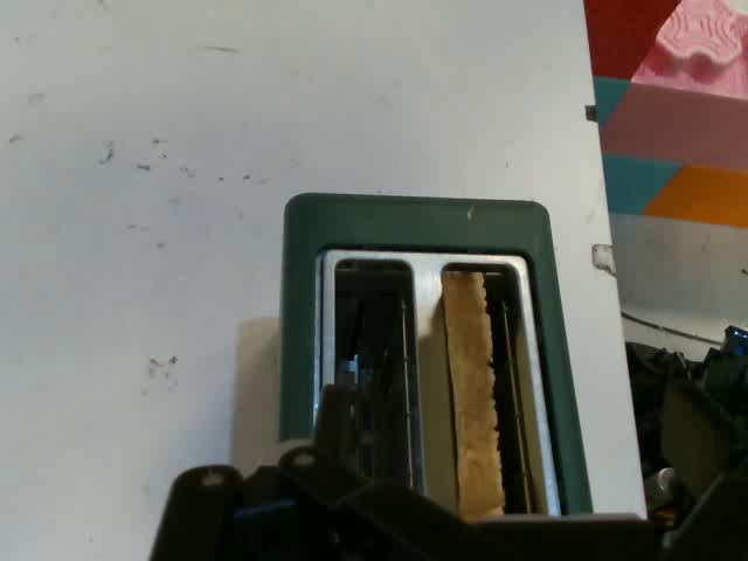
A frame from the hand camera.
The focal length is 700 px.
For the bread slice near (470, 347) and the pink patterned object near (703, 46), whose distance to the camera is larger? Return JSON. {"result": "pink patterned object"}
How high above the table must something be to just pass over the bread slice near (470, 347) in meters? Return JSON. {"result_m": 0.208}
